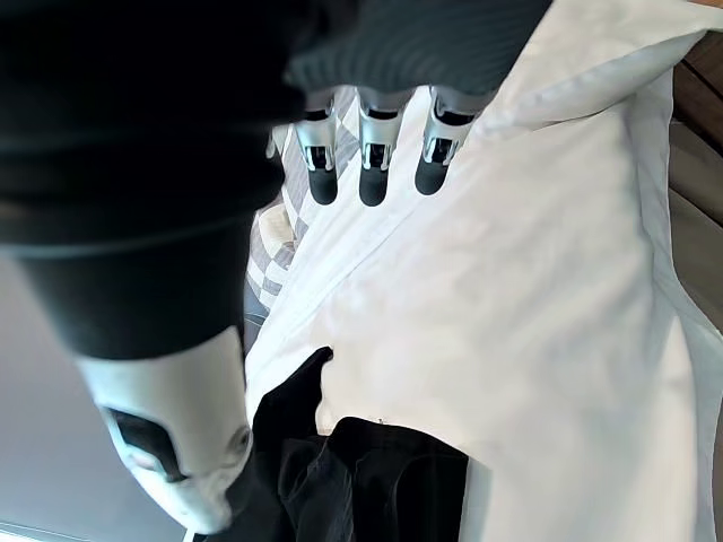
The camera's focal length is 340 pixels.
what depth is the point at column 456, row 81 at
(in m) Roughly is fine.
0.08
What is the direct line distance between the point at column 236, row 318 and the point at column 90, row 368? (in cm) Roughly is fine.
3
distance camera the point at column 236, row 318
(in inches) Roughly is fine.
3
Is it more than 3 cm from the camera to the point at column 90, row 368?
Yep
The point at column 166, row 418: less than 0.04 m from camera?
Nope
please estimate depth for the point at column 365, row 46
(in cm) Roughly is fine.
6
